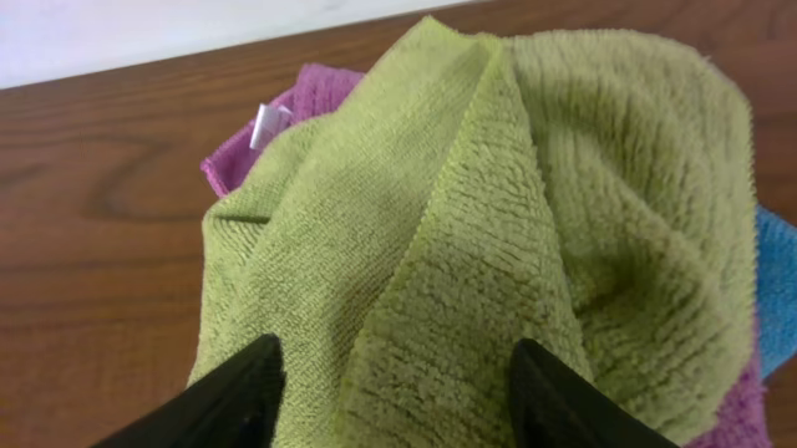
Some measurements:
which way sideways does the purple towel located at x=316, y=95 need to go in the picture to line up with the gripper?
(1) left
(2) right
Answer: 2
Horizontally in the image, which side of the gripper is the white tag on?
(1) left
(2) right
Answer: 1
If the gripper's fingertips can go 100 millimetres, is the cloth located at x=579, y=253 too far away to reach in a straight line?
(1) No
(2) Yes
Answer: 1
